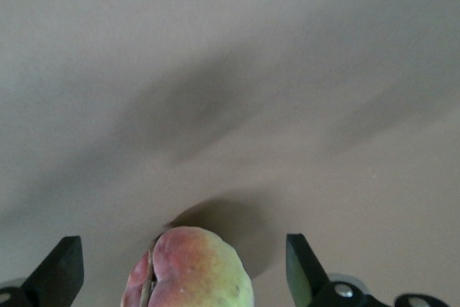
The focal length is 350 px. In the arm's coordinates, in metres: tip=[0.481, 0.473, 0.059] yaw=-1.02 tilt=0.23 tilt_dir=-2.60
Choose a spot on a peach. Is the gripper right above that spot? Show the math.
Peach: at (190, 283)
Going straight down, the gripper lands at: (189, 179)
Offset right in the picture: about 0.002 m
Offset up in the picture: about -0.029 m
Picture right, in the arm's axes = (cos(yaw), sin(yaw)) = (cos(-1.02), sin(-1.02)) = (0.523, -0.852)
Picture up, in the arm's axes = (-sin(yaw), cos(yaw)) = (0.852, 0.523)
Move = offset right * picture right + offset up * picture up = 0.002 * (0.523, -0.852) + (-0.029) * (0.852, 0.523) = (-0.024, -0.017) m
Goal = tip + move = (0.481, 0.473) + (-0.024, -0.017) = (0.457, 0.456) m
Distance to move = sqrt((-0.024)^2 + (-0.017)^2) = 0.029 m
Lined up (within 0.02 m)? 0.029 >= 0.02, so no
